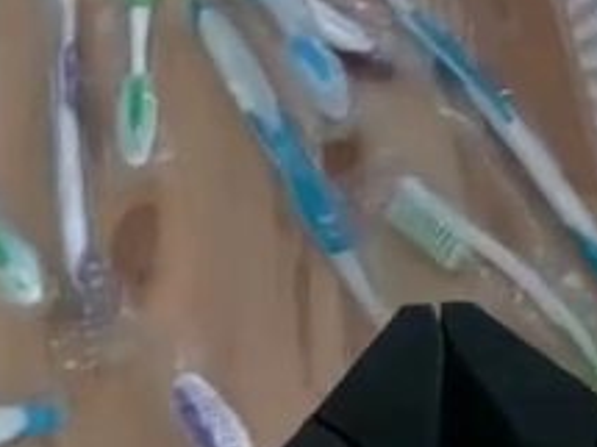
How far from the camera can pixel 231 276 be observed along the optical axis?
28.9cm

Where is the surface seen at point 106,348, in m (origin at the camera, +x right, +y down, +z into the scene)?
(-0.058, 0.038, 0.286)

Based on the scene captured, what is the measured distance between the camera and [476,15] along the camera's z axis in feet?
1.029

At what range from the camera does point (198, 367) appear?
0.278m

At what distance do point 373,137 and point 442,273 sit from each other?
54mm

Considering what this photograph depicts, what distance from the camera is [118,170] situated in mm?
314

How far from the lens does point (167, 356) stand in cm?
28.1

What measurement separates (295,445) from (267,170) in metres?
0.235

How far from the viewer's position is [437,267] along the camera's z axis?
276 mm

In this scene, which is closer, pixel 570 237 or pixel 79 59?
pixel 570 237

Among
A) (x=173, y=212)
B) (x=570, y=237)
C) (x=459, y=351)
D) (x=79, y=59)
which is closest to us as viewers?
(x=459, y=351)

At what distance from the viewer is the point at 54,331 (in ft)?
0.956

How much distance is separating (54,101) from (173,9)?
0.056 meters

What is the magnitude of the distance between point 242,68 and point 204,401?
11.7 centimetres

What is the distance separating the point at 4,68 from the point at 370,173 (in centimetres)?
14.7

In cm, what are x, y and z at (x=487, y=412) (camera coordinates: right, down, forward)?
(1.7, 1.6, 7.9)

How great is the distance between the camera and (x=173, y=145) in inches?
12.34

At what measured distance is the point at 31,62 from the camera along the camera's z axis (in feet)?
1.116

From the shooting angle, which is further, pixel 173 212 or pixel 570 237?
pixel 173 212

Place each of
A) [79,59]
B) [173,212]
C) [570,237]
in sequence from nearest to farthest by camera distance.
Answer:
[570,237] → [173,212] → [79,59]

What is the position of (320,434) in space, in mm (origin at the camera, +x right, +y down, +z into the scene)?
(2, 17, 72)
